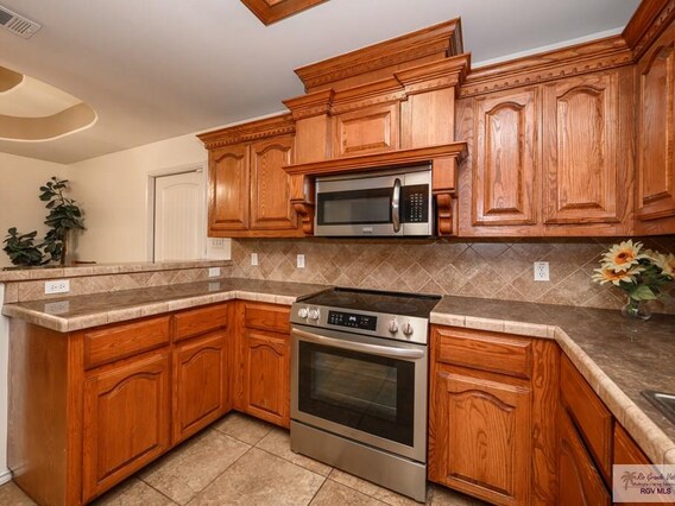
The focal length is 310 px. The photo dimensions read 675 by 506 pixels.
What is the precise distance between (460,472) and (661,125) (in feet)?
5.70

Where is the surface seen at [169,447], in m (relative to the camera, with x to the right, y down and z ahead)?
(-0.96, 1.11, 1.72)

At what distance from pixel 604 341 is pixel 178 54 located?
8.61 ft

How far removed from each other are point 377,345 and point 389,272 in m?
0.78

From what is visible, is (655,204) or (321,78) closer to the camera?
(655,204)

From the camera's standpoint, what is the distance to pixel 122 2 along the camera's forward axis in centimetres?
148

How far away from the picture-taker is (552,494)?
140cm

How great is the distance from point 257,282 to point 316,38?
1838 millimetres

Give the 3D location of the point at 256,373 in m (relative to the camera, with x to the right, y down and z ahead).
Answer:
(-0.56, 0.82, 2.08)

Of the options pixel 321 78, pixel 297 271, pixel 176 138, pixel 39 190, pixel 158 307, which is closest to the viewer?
pixel 158 307

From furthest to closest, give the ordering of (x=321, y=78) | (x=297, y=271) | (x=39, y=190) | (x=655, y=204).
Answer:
(x=39, y=190) → (x=297, y=271) → (x=321, y=78) → (x=655, y=204)

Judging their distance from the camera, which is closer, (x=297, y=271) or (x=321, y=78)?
(x=321, y=78)

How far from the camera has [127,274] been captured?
2.05m

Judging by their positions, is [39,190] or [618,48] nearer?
[618,48]

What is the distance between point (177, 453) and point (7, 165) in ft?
15.7

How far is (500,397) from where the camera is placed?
1476 millimetres

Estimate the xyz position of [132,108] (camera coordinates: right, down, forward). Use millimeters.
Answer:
(-1817, -1275, 2633)

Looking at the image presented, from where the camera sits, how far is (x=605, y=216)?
1.58 m

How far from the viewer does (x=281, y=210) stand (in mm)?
2342

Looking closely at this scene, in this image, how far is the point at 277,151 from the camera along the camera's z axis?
2.36 meters

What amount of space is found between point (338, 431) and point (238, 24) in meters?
2.31

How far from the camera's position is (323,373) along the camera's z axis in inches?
71.2

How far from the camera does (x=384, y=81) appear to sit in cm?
184
